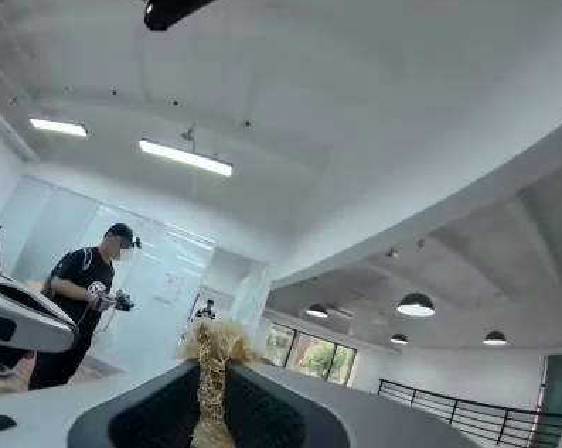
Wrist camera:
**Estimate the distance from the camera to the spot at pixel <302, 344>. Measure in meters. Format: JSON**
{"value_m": 6.12}

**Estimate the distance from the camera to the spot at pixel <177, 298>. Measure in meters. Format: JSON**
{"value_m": 2.81}

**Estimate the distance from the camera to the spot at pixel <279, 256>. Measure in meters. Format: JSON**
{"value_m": 3.58}

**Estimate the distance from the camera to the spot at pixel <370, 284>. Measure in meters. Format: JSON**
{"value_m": 5.88}

